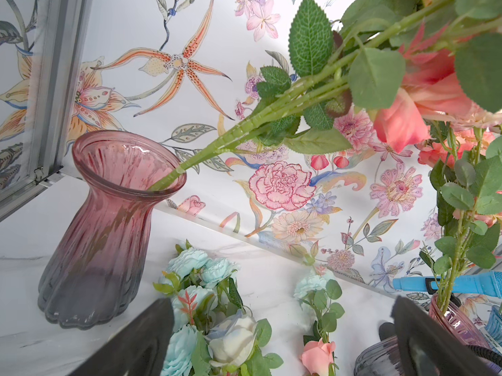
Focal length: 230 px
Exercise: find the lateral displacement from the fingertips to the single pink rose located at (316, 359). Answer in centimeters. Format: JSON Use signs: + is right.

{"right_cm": 5.3}

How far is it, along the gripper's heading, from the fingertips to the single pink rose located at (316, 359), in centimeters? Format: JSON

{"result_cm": 14.1}

